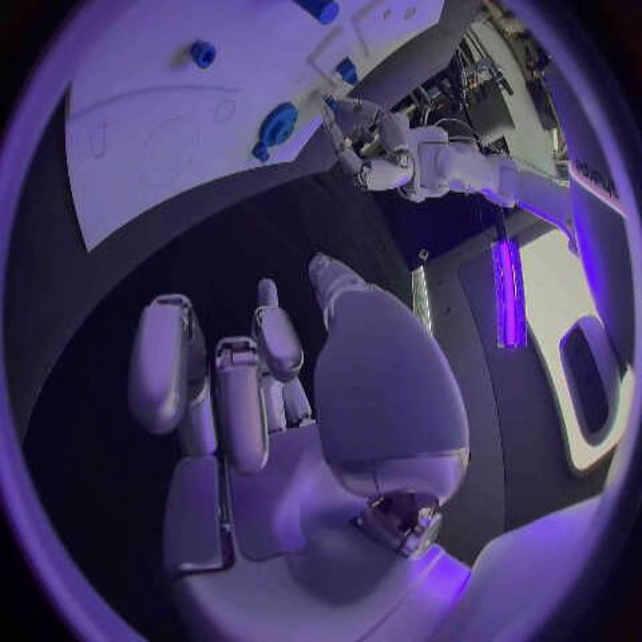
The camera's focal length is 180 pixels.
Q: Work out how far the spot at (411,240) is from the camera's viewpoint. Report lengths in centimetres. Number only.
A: 264.4
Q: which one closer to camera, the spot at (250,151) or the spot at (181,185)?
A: spot at (181,185)
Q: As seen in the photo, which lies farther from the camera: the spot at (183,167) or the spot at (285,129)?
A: spot at (285,129)
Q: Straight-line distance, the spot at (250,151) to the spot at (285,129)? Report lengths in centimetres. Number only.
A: 5.7
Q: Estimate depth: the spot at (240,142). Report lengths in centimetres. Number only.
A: 17.2
